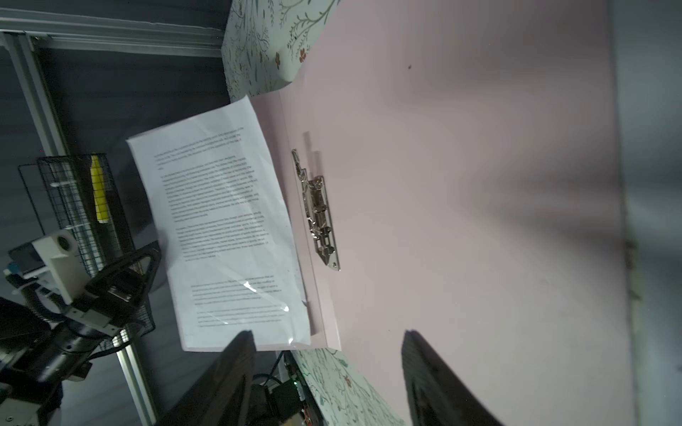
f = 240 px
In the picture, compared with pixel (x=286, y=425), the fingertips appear higher.
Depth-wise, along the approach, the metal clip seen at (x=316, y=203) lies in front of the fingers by 17.1 cm.
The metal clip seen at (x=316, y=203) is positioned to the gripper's left.
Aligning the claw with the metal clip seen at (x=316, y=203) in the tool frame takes 1.1 cm to the left and 2.5 cm down.
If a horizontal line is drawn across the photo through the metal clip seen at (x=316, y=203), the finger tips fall below it.
